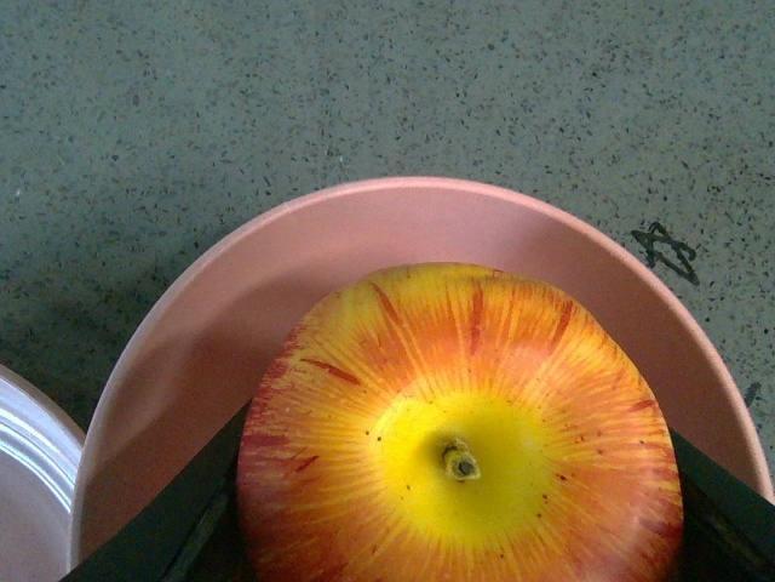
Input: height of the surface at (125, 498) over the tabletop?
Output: 4.8 cm
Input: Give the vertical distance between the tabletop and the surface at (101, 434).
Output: 5.6 cm
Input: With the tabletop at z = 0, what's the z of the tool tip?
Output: 5.0 cm
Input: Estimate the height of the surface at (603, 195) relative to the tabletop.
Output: 0.0 cm
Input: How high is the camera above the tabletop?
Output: 15.2 cm
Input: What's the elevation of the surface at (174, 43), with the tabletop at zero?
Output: 0.0 cm
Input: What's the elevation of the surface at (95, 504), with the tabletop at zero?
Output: 5.4 cm
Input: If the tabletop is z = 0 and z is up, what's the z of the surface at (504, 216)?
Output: 5.2 cm
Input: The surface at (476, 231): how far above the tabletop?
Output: 4.6 cm
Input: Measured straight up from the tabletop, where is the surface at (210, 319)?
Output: 4.5 cm
